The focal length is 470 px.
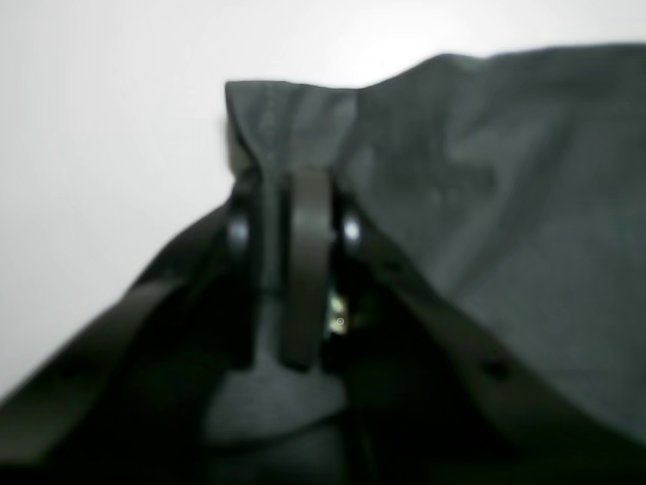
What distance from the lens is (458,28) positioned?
5.01 inches

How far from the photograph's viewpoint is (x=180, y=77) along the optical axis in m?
0.124

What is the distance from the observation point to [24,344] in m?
0.121

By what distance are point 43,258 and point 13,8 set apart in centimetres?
7.3

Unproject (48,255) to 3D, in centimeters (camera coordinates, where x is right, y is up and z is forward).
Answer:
(-7.5, -0.4, 12.2)

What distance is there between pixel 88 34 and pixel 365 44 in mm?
77

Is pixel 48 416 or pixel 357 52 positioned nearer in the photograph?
pixel 48 416

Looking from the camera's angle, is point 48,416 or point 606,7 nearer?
point 48,416

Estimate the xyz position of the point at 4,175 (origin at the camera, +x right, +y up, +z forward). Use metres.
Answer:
(-0.090, 0.019, 0.125)

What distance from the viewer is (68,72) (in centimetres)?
12.4

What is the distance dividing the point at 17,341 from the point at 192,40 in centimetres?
9.5

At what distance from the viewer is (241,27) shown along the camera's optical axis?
126 mm

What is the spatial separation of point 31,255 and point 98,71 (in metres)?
0.054

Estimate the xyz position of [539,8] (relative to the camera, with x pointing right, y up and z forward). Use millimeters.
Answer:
(58, 63, 129)

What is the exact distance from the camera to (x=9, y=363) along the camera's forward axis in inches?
4.79

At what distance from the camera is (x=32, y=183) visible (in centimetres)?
12.4

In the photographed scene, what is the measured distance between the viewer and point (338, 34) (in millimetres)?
126

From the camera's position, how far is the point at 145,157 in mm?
123

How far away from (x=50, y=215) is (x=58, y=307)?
2.5cm

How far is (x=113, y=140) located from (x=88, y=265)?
0.114 feet
